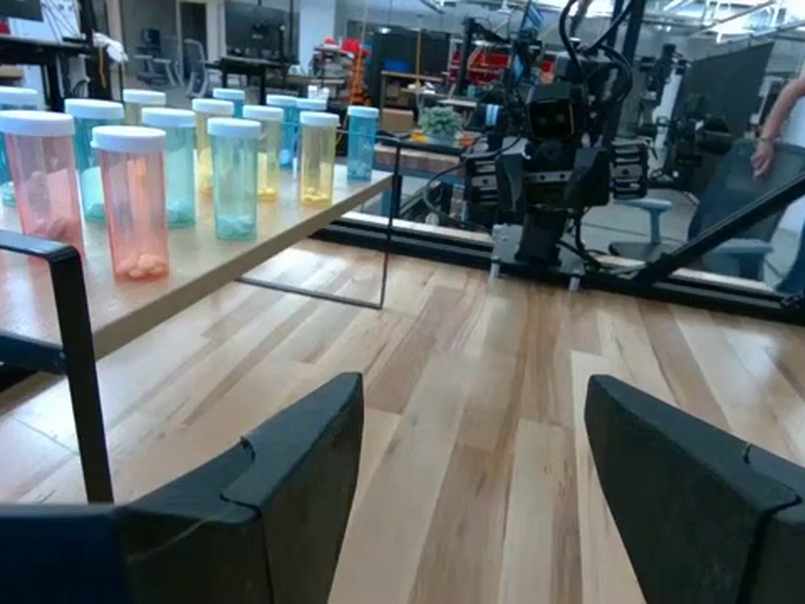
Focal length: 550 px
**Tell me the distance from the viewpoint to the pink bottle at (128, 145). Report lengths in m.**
Around 0.205m

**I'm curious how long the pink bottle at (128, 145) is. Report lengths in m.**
Around 0.061m

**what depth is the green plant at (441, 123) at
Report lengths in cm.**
Around 191.3cm

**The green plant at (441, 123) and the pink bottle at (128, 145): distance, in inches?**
Around 71.3in

